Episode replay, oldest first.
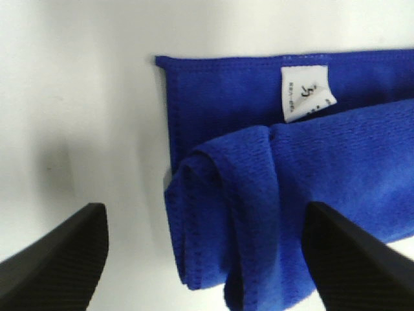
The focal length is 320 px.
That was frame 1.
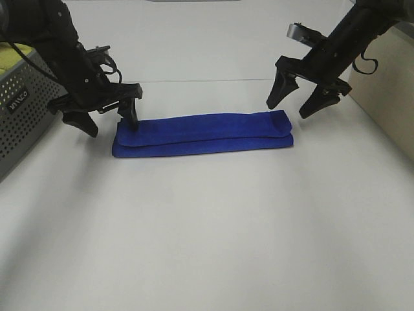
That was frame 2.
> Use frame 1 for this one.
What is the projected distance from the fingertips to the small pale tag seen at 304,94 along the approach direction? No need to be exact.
Around 6 centimeters
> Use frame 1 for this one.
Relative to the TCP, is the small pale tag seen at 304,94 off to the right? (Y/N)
Y
